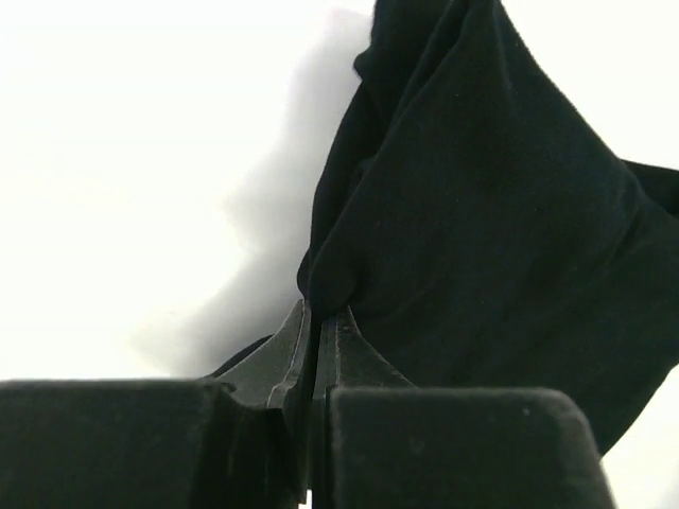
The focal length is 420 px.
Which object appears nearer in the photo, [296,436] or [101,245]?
[296,436]

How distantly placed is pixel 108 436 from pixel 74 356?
234mm

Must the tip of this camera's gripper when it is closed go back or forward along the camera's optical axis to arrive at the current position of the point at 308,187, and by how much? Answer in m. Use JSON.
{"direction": "forward", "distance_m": 0.055}

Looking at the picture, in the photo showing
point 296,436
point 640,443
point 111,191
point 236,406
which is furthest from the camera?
point 640,443

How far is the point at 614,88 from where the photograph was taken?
0.201 m

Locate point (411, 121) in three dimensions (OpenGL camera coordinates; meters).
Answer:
(0.026, 0.053, -0.159)

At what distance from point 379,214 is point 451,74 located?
0.200 ft

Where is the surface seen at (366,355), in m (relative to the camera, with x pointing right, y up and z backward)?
(0.005, -0.022, -0.093)

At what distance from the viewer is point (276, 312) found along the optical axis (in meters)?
0.226

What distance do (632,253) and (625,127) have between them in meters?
0.066

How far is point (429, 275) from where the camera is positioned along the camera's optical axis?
0.189 meters

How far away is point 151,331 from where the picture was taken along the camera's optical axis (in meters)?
0.223

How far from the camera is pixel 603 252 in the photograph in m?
0.216

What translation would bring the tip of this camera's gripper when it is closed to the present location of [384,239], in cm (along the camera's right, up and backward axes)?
(2.3, 2.7, -1.5)

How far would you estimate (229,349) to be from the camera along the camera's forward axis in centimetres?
23.1

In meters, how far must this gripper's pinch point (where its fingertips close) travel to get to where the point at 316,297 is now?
0.016

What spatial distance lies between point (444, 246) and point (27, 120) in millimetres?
194

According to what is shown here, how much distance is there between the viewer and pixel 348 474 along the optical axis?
0.030 m

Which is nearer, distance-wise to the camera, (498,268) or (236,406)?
(236,406)

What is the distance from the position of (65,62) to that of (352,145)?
128 millimetres

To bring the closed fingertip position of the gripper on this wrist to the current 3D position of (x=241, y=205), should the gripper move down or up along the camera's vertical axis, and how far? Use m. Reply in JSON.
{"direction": "up", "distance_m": 0.045}

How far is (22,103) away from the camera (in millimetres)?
180

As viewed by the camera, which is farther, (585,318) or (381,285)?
(585,318)

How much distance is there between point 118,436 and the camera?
0.032 metres

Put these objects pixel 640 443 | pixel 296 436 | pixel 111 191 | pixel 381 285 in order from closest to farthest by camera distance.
pixel 296 436
pixel 381 285
pixel 111 191
pixel 640 443

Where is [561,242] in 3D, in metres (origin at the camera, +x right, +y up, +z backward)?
(0.112, 0.009, -0.210)
